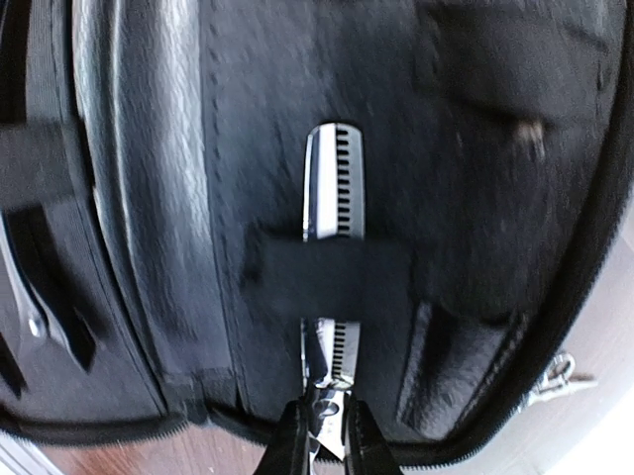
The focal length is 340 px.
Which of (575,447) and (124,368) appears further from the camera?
(575,447)

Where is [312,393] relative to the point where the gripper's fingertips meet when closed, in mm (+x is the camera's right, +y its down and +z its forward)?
(-4, -14, -13)

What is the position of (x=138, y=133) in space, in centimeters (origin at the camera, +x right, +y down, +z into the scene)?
(-3.9, -2.2, 6.2)

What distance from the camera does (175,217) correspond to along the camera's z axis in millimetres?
72

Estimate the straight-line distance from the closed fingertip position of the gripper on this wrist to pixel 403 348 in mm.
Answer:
31

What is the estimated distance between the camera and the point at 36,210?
6.3cm

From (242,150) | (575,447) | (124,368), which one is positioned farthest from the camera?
(575,447)

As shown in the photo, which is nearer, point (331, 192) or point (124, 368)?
point (331, 192)

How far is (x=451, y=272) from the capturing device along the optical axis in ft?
0.26

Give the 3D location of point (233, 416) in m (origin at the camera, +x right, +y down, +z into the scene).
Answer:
(-0.033, 0.068, 0.111)

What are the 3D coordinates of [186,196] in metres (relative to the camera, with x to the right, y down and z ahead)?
(-0.030, -0.009, 0.070)

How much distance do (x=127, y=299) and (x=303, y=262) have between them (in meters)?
0.05

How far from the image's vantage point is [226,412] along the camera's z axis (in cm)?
11.0

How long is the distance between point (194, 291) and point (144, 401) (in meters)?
0.06

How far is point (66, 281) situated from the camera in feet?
0.24

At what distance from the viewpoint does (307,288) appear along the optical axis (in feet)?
0.25

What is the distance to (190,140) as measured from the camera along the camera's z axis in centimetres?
6.5

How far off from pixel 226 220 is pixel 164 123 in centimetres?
2.6

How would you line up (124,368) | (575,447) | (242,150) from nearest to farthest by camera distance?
(242,150)
(124,368)
(575,447)

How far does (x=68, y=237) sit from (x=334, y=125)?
0.07 m

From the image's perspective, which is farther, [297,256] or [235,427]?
[235,427]

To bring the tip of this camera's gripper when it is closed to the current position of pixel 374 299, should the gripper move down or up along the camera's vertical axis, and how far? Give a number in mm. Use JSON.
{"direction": "up", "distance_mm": 39}

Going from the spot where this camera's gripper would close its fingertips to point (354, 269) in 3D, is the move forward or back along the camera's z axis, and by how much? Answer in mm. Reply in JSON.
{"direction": "back", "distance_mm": 17}

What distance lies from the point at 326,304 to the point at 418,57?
61 mm

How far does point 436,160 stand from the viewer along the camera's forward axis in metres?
0.07

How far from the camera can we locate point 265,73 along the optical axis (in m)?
0.06
